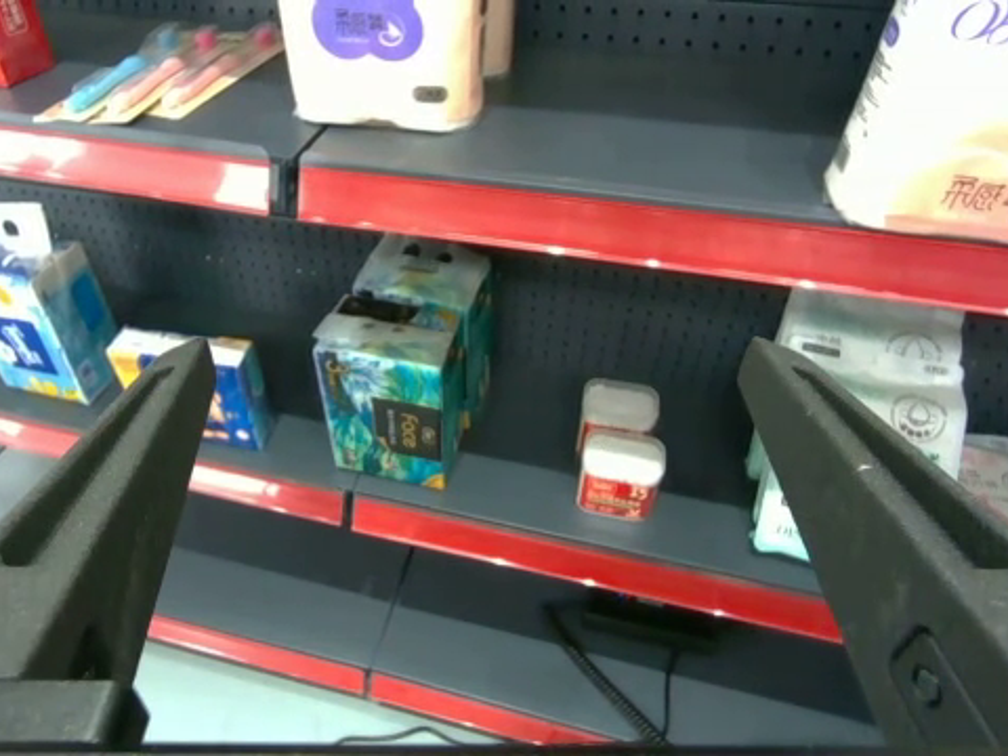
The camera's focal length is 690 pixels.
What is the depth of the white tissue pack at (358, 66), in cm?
53.5
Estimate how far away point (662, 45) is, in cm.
64.3
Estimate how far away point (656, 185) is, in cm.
46.3
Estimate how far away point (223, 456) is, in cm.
79.3
